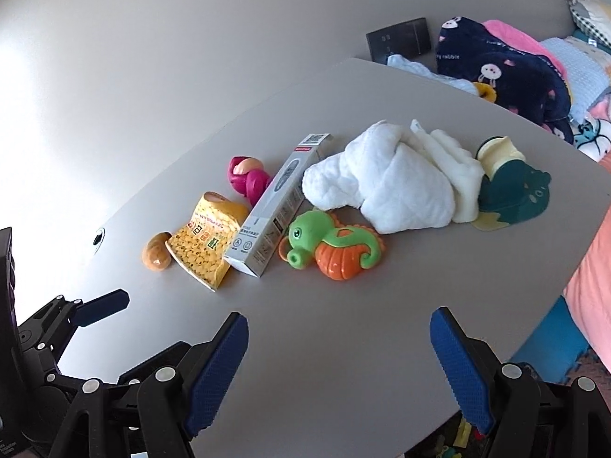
**Would a 90 mm slot accommodate the pink toy near (x=249, y=179) widthwise? Reply YES or NO.**
YES

**Which is more close to camera, the pink toy near (x=249, y=179) or the seahorse toy near (x=343, y=251)?**
the seahorse toy

